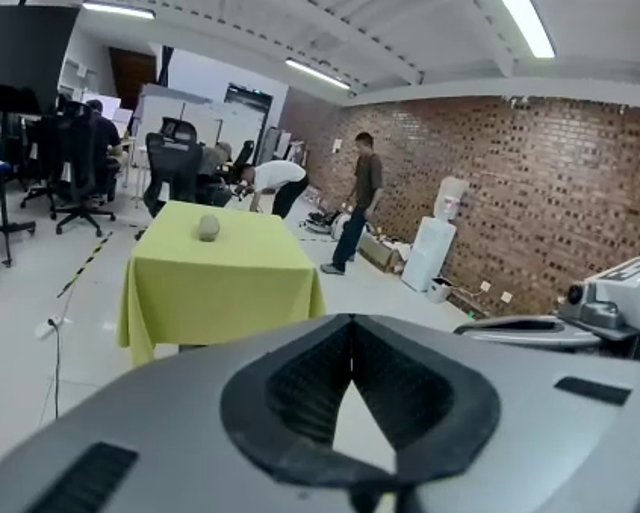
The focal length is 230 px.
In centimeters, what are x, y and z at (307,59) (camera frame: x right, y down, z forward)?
(-32.3, -353.4, 320.3)

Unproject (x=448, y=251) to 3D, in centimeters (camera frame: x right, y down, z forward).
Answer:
(150.1, -0.7, 244.9)

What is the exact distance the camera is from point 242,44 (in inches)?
110.73

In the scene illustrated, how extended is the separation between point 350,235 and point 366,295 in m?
0.680

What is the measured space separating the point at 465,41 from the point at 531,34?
1.166 meters

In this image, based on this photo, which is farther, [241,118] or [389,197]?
[241,118]

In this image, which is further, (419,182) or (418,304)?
(419,182)

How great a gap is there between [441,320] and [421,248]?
812mm

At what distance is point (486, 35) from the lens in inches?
45.25

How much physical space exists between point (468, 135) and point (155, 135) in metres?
3.176

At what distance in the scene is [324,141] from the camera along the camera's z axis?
200.36 inches

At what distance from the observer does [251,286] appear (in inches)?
30.86

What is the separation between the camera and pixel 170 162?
1581mm

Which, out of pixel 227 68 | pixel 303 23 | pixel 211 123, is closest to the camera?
pixel 303 23

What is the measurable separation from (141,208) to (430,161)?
379.6 centimetres

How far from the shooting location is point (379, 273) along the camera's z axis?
2.775 meters

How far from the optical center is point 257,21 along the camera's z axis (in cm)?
226.5

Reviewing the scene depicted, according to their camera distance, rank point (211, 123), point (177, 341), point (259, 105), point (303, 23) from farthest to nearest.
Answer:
point (259, 105) → point (211, 123) → point (303, 23) → point (177, 341)

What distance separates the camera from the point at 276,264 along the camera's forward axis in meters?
0.803

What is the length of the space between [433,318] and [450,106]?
2606mm

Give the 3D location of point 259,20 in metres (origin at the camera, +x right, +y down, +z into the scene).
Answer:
(-1.031, -3.362, 2.222)

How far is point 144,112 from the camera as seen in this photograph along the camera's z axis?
3617 millimetres

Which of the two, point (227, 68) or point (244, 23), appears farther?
point (227, 68)
